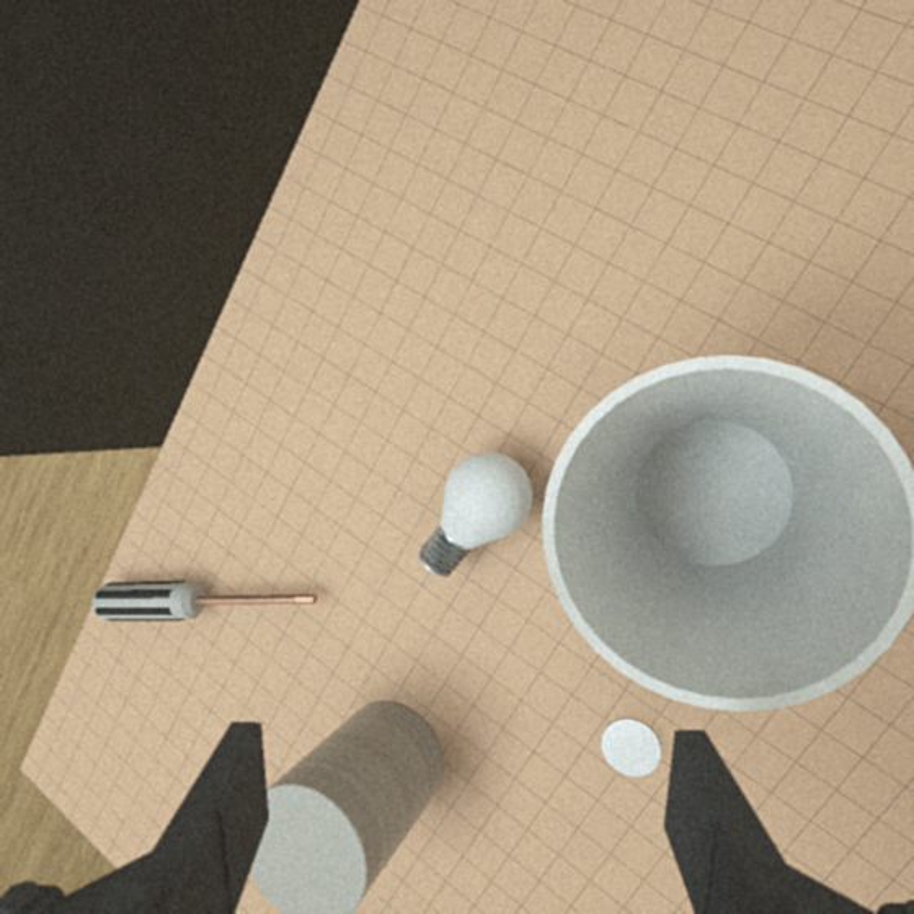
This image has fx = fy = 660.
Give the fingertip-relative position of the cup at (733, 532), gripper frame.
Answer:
The gripper-frame move from the fingertips to the cup at (733, 532) is 3.9in right, 0.2in up and 4.7in forward.
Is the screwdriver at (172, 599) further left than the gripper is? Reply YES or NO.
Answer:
YES
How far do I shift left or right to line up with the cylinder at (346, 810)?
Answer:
The left/right displacement of the cylinder at (346, 810) relative to the tool tip is 1.6in left.
